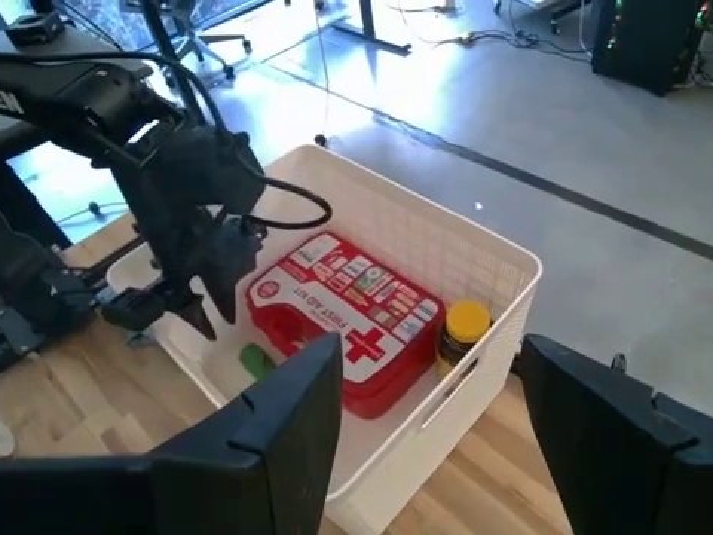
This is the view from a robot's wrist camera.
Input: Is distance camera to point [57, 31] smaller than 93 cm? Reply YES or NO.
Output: NO
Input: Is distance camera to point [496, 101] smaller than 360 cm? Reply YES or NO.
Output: YES
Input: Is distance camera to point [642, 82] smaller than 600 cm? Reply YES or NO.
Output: YES
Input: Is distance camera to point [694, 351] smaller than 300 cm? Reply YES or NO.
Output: YES
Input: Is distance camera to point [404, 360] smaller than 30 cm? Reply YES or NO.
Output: NO
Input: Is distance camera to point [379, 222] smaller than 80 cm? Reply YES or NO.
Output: YES
